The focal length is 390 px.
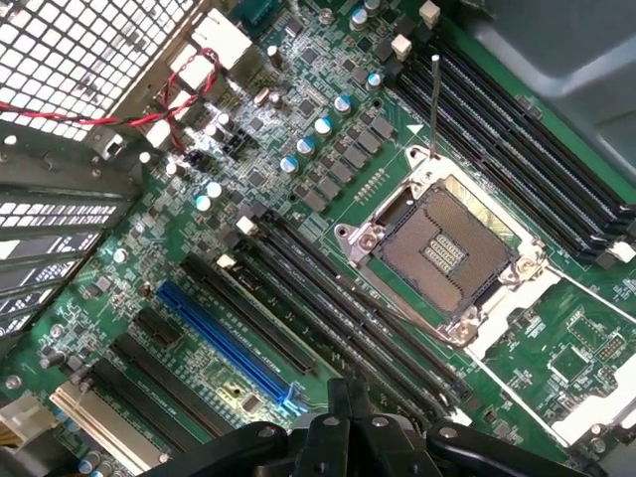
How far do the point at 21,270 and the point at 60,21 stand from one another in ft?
0.374

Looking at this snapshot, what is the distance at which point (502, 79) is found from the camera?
20.1 centimetres

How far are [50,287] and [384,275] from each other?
18.2 cm

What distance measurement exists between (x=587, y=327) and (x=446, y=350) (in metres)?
0.077

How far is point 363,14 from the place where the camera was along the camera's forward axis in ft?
0.642

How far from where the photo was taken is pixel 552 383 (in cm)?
21.3

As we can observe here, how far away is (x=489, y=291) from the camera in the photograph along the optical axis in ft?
0.688

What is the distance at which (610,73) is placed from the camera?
0.159 m

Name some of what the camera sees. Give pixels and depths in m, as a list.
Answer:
- open CPU socket [447, 249]: 0.211 m

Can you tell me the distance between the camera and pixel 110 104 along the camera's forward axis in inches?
6.86

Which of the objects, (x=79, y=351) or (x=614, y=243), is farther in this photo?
(x=79, y=351)

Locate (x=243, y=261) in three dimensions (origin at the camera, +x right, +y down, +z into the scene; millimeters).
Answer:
(-39, 10, 210)

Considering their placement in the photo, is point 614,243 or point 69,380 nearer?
point 614,243

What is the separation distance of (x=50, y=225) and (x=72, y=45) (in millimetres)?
75

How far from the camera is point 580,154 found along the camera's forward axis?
204 mm

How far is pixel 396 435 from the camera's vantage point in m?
0.098

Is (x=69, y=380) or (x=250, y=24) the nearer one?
(x=250, y=24)

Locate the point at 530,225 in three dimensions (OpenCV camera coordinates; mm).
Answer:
(114, -10, 207)
